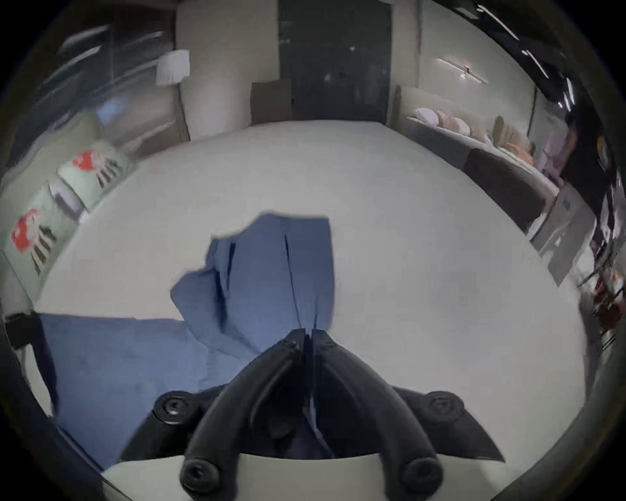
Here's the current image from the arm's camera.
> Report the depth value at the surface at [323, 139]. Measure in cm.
54.8 cm.
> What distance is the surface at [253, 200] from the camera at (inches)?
11.1 in.
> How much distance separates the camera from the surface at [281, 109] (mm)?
1283 mm.
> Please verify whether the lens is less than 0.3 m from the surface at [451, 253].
Yes.
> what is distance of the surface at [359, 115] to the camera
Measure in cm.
207.7 cm.
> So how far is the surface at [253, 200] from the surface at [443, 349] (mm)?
313 mm.
